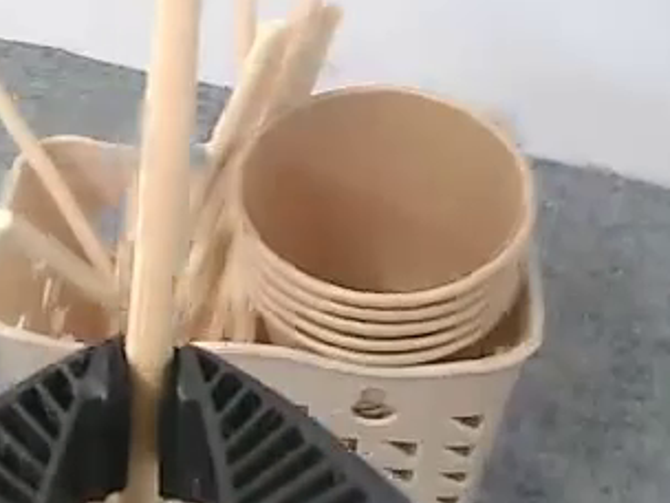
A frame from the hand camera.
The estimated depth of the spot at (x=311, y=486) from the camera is 10 centimeters.
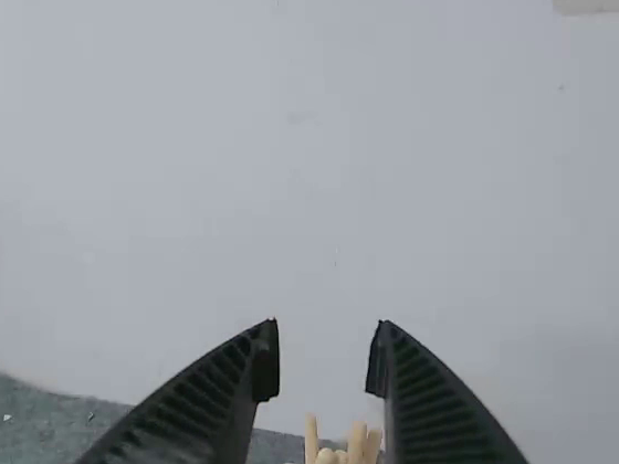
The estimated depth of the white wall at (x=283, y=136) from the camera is 36 centimeters.
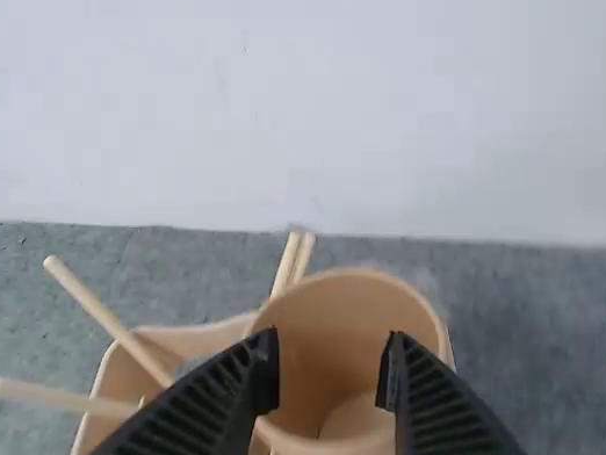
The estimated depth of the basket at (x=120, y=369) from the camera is 24 centimeters.
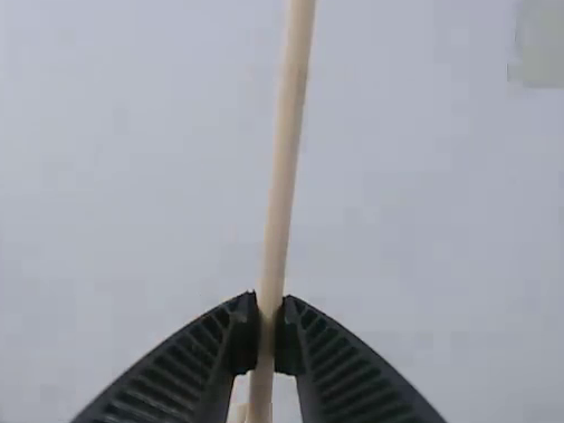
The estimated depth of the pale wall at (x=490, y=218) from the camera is 34 centimeters.
